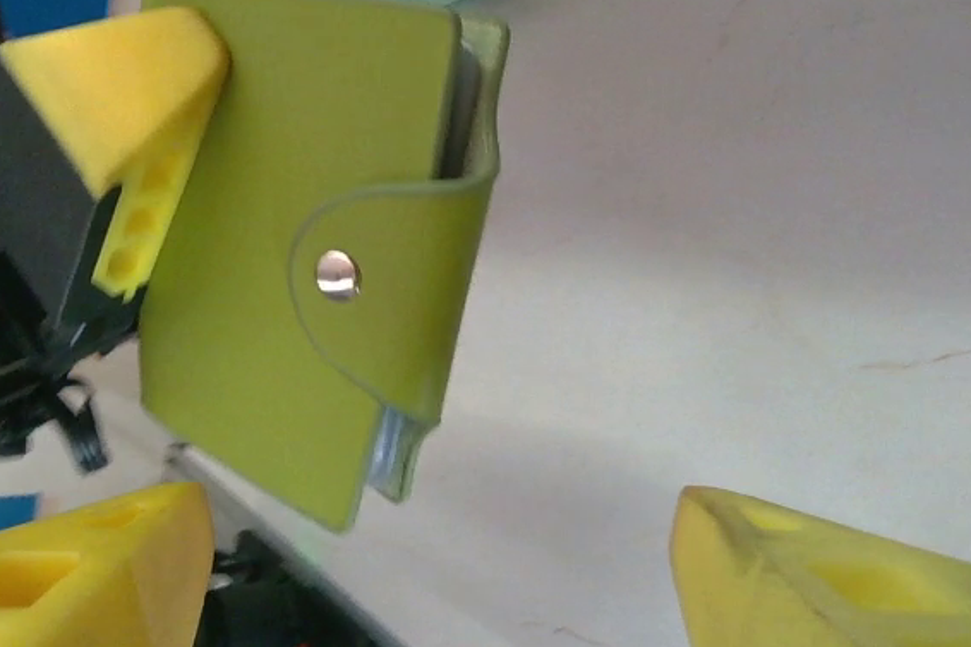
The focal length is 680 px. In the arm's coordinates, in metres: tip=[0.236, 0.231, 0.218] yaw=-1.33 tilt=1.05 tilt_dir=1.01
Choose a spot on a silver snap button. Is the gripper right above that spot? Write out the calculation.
Silver snap button: at (337, 272)
Spot straight below the gripper: (917, 462)
Offset right in the picture ≈ -0.033 m
Offset up in the picture ≈ 0.041 m
Picture right, in the arm's axes = (cos(yaw), sin(yaw)) = (cos(-1.33), sin(-1.33)) = (0.238, -0.971)
Picture up, in the arm's axes = (-sin(yaw), cos(yaw)) = (0.971, 0.238)
Move = offset right * picture right + offset up * picture up = -0.033 * (0.238, -0.971) + 0.041 * (0.971, 0.238) = (0.032, 0.042) m
New position = tip + move = (0.236, 0.231) + (0.032, 0.042) = (0.268, 0.273) m
Distance to move = sqrt(0.032^2 + 0.042^2) = 0.053 m
Lined up (within 0.02 m)? 0.053 >= 0.02, so no
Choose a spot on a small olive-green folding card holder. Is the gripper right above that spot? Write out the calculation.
Small olive-green folding card holder: at (302, 380)
Spot straight below the gripper: (917, 462)
Offset right in the picture ≈ -0.049 m
Offset up in the picture ≈ 0.021 m
Picture right, in the arm's axes = (cos(yaw), sin(yaw)) = (cos(-1.33), sin(-1.33)) = (0.238, -0.971)
Picture up, in the arm's axes = (-sin(yaw), cos(yaw)) = (0.971, 0.238)
Move = offset right * picture right + offset up * picture up = -0.049 * (0.238, -0.971) + 0.021 * (0.971, 0.238) = (0.009, 0.053) m
New position = tip + move = (0.236, 0.231) + (0.009, 0.053) = (0.245, 0.284) m
Distance to move = sqrt(0.009^2 + 0.053^2) = 0.054 m
Lined up (within 0.02 m)? 0.054 >= 0.02, so no
